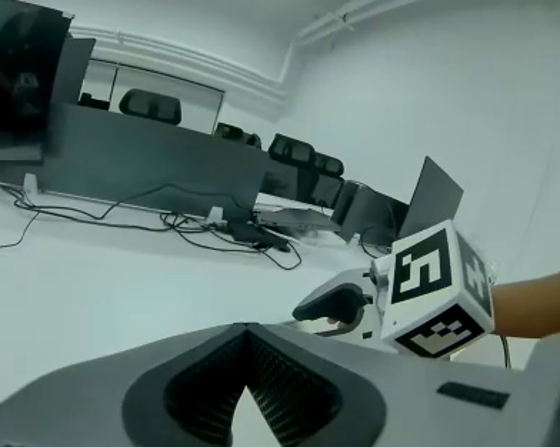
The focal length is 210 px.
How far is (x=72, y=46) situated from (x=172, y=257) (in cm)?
68.2

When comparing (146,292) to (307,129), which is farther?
(307,129)

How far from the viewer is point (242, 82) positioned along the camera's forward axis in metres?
2.925

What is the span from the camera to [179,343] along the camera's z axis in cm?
8.1

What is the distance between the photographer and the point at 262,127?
354.1 centimetres

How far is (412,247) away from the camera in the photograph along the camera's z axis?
0.175 meters

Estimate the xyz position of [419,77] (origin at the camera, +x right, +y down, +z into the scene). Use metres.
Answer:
(1.298, -1.266, 1.587)

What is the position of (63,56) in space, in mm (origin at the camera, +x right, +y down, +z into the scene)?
(-589, -482, 317)

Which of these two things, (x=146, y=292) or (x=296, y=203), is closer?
(x=146, y=292)

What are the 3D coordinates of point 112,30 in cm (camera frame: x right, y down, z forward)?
(-200.2, -247.7, 160.3)

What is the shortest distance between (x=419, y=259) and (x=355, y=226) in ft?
2.535

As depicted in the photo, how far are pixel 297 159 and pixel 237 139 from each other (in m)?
0.979

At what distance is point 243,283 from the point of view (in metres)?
0.419

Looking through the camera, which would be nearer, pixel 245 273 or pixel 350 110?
pixel 245 273

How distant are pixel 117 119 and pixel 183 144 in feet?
0.595

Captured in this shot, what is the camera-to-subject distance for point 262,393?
91 mm

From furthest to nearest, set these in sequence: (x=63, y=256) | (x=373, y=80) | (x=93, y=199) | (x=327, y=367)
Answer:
(x=373, y=80)
(x=93, y=199)
(x=63, y=256)
(x=327, y=367)

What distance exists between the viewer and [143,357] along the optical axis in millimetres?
65

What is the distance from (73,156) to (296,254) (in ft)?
2.234

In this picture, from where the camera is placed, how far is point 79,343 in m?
0.166

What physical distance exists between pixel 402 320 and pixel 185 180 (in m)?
0.561

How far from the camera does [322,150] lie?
260.4 cm

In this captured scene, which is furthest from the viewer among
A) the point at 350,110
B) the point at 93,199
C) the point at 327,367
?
the point at 350,110
